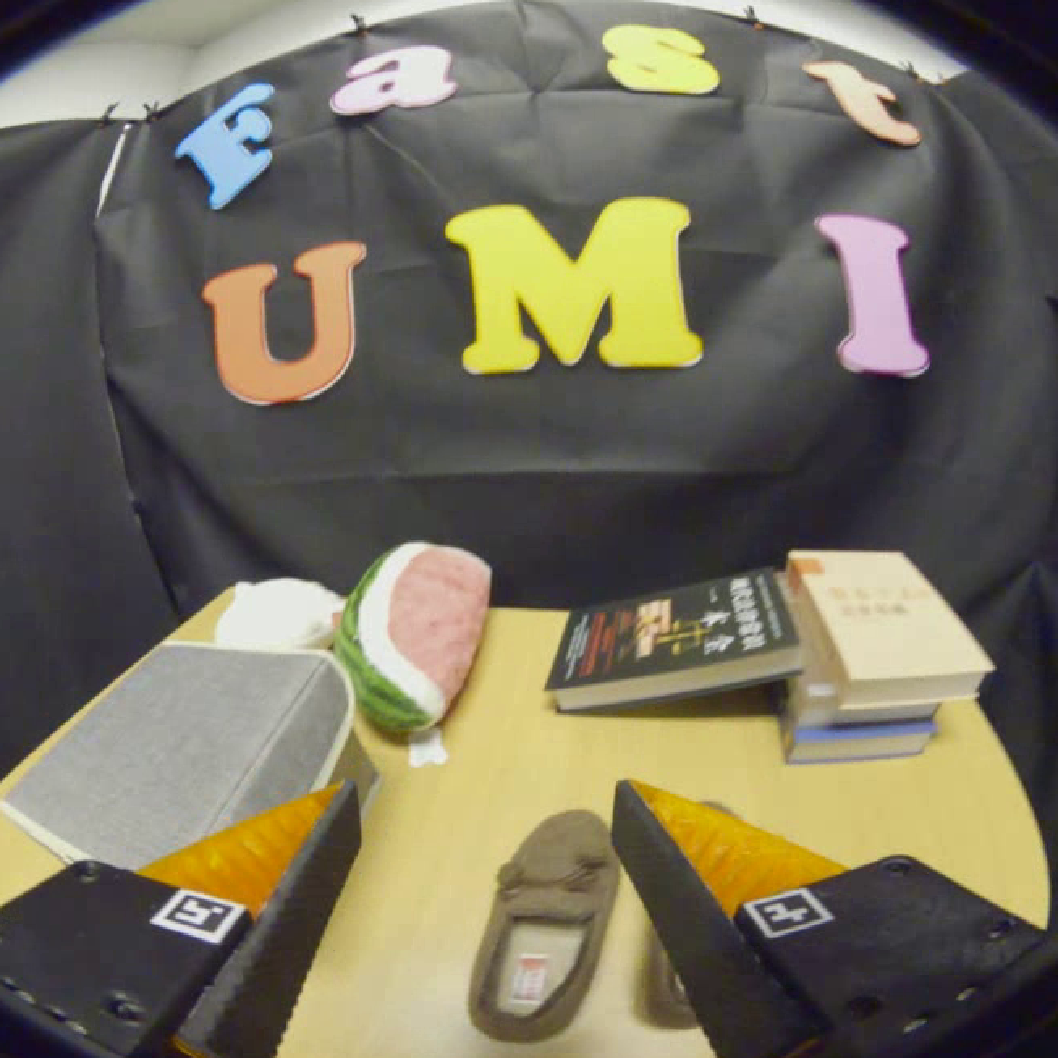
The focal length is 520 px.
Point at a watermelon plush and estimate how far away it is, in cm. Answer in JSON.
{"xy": [413, 618], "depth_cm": 52.5}
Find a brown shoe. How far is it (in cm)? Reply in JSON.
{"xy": [557, 882], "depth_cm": 31.2}
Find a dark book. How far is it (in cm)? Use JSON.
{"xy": [701, 639], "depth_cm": 48.9}
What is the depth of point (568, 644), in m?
0.587
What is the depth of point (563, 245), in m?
0.628
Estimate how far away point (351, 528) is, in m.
0.889
